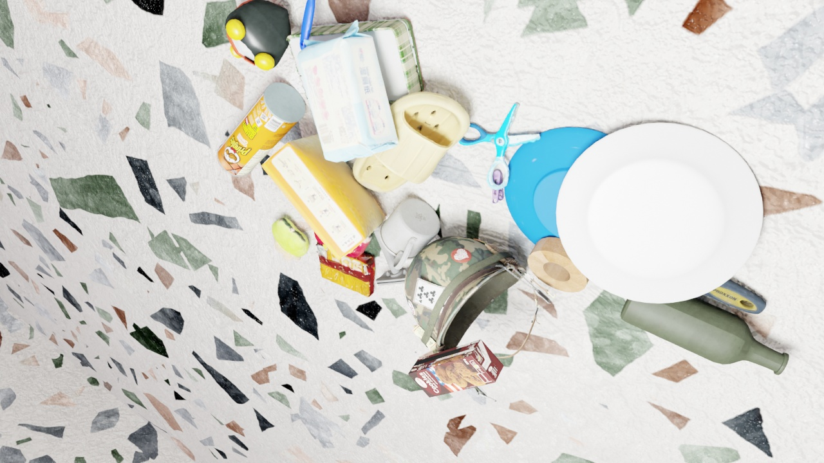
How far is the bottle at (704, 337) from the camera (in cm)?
80.6
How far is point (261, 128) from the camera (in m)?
1.02
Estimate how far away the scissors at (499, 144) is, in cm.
84.6
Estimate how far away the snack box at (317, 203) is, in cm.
98.6
